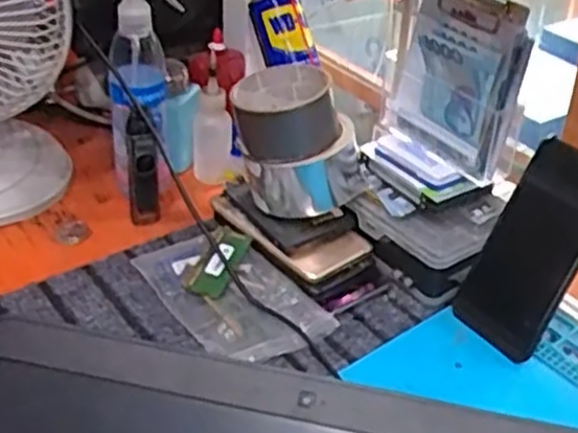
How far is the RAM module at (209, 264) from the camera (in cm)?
62.4
